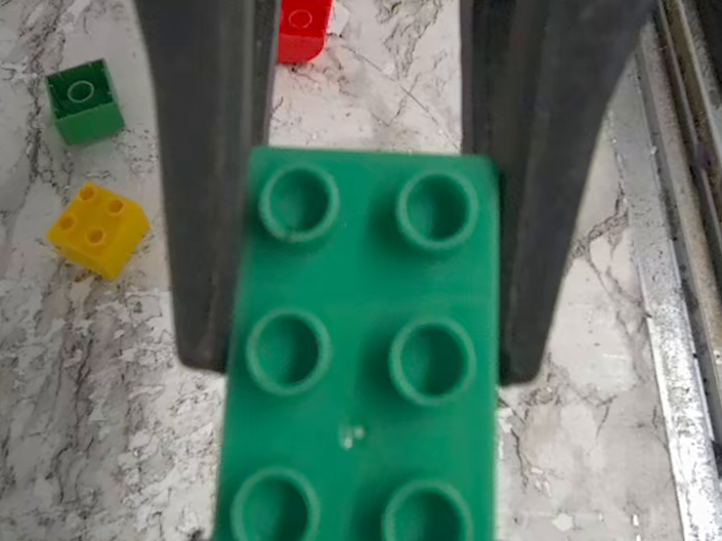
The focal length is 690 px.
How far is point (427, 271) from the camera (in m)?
0.08
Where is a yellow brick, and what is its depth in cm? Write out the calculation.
Location: (100, 226)
Edge pixels: (77, 263), (119, 197)
Span in the image = √((119 − 77)² + (263 − 197)²) = 78 px
Physical span ≈ 3.3 cm
Distance = focal length × physical span ÷ span in the image = 690 × 3.3 ÷ 78 = 29.2 cm
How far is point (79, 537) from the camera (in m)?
0.27
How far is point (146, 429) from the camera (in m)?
0.29
